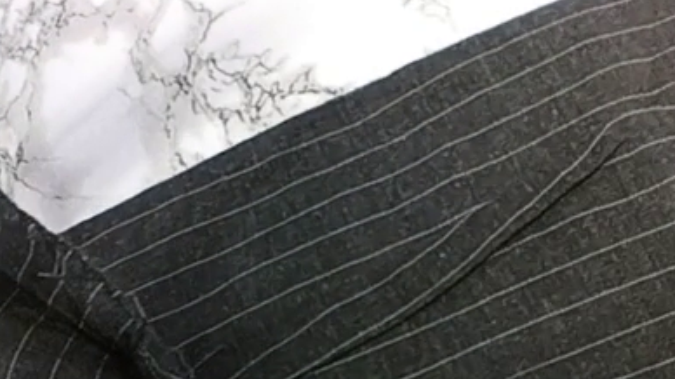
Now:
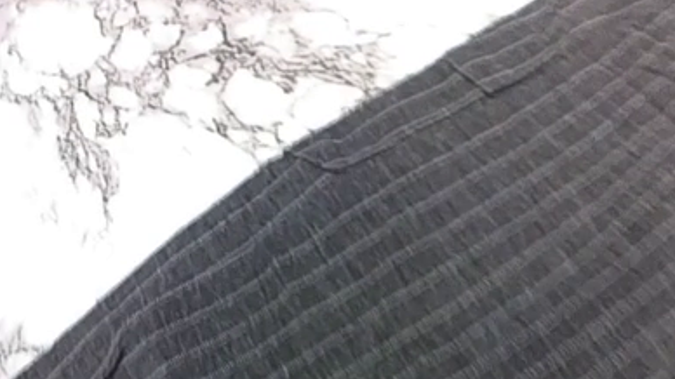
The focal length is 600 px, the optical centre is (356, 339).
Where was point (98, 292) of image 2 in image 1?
[428, 47]
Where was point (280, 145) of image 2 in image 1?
out of view
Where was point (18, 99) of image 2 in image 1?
out of view
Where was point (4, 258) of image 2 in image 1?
[289, 5]
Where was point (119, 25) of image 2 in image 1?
out of view
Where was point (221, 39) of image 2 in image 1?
out of view
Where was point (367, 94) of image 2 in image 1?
out of view
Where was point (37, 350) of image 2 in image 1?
[333, 93]
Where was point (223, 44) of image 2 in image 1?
out of view
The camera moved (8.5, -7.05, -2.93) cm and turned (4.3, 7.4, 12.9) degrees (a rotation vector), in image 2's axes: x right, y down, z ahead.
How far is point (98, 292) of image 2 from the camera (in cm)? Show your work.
In image 1: (428, 47)
Lens distortion: too large to triangulate
Depth by eye ≈ 23.3 cm
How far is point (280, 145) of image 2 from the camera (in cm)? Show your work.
In image 1: out of view, so can't triangulate
Depth by eye ≈ 23.5 cm
